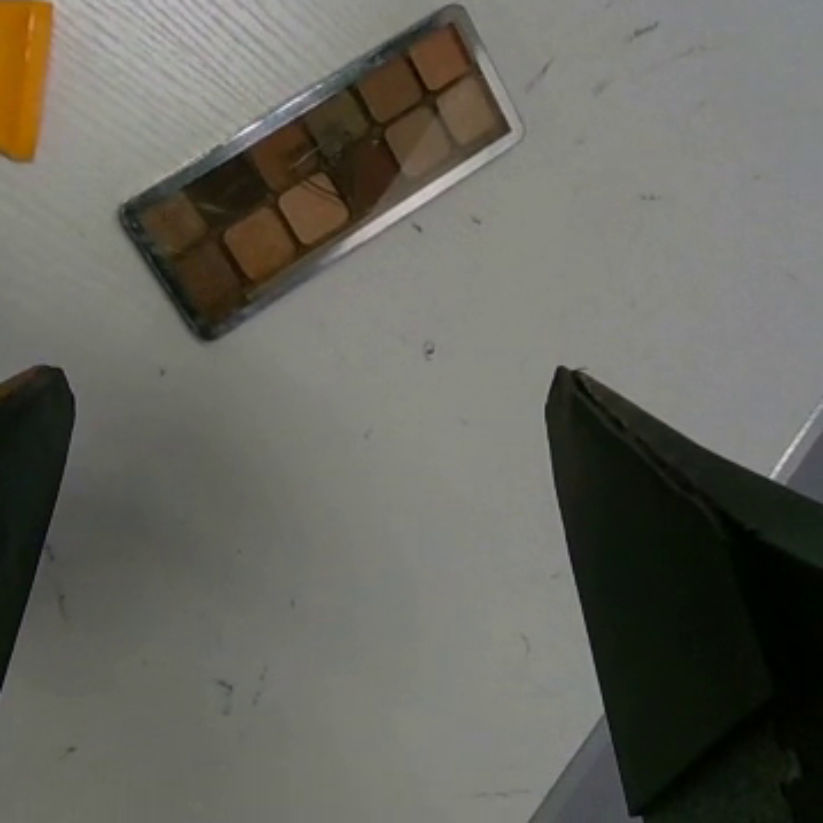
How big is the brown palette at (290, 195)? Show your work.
Real size ≈ 12.8 cm
Endpoints: (161, 277), (493, 69)
Size in pixels = √((493 - 161)² + (277 - 69)²) = 392 px
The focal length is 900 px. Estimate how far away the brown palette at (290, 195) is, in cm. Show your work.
Depth = focal length × real size / size in pixels = 900 × 12.8 / 392 = 29.4 cm
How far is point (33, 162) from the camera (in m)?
0.27
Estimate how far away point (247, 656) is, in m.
0.32
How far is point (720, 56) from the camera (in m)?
0.33
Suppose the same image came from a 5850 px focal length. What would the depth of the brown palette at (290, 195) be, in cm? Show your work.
Depth = focal length × real size / size in pixels = 5850 × 12.8 / 392 = 191.0 cm
